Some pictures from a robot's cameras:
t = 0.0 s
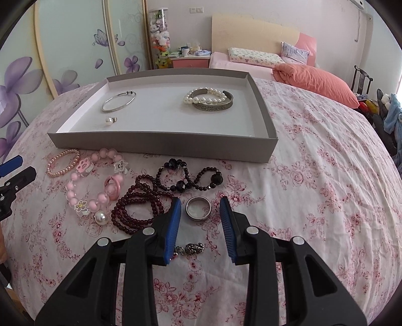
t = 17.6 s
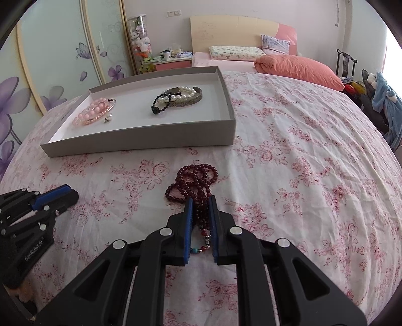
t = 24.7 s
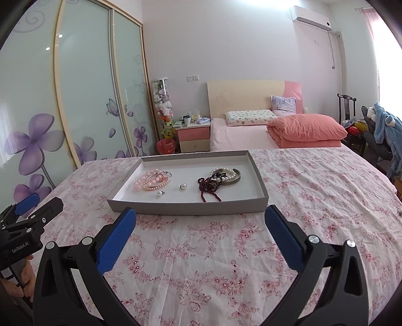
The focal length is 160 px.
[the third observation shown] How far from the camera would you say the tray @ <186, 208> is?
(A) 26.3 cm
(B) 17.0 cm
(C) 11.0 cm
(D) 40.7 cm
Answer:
(A) 26.3 cm
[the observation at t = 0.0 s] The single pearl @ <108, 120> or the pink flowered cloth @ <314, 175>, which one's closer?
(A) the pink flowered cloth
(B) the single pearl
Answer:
(A) the pink flowered cloth
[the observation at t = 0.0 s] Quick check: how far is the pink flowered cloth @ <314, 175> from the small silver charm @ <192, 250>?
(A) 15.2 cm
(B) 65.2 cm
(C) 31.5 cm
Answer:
(A) 15.2 cm
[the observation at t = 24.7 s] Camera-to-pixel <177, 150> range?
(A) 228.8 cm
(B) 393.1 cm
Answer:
(A) 228.8 cm
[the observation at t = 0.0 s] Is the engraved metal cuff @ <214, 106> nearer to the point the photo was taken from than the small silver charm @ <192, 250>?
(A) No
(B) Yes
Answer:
(A) No
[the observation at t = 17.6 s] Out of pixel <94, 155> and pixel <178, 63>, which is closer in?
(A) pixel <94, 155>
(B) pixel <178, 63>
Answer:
(A) pixel <94, 155>
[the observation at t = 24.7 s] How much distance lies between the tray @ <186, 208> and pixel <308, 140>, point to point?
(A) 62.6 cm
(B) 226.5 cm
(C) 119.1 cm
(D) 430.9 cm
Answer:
(C) 119.1 cm
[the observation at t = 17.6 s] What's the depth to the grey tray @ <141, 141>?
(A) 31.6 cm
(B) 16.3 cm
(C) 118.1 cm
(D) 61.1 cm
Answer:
(B) 16.3 cm
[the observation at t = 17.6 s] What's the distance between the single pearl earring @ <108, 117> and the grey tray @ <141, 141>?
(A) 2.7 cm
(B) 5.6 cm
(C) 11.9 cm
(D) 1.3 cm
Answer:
(C) 11.9 cm
